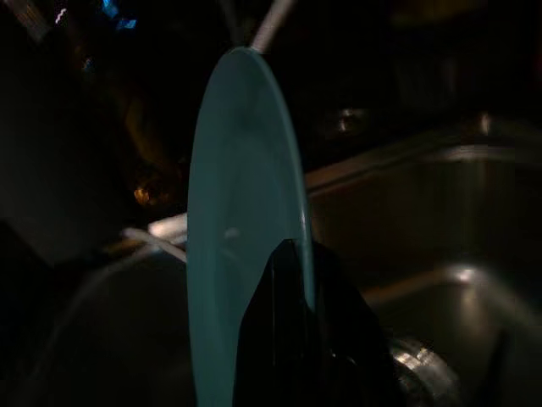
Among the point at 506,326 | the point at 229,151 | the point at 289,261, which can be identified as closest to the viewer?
the point at 289,261

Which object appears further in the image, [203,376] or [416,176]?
[416,176]

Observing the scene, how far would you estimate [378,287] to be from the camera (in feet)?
1.56

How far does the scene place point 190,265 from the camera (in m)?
0.24

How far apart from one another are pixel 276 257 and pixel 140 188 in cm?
37.2

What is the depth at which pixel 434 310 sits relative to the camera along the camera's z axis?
44.8cm

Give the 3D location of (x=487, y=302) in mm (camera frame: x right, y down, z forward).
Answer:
(277, 133, 423)

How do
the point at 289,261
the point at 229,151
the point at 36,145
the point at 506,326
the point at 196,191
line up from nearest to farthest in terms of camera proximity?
the point at 289,261 < the point at 229,151 < the point at 196,191 < the point at 36,145 < the point at 506,326

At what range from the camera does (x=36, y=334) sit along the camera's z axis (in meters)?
0.33

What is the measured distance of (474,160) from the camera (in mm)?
389

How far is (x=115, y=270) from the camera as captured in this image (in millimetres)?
396

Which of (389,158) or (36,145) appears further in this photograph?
(389,158)

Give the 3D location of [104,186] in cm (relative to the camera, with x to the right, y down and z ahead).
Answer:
(-18.4, -1.2, 38.2)

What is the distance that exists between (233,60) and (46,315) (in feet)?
1.11

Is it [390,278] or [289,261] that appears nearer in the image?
[289,261]

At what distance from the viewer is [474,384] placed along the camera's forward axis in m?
0.38

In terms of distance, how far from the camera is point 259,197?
0.508 feet

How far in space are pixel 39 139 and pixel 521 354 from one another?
1.810 ft

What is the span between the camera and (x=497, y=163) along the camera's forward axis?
37.6cm

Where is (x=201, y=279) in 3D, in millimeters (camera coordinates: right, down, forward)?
(-46, 56, 232)

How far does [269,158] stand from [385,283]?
399mm

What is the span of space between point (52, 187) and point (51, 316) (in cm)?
13.1

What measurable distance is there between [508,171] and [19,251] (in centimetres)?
55.2
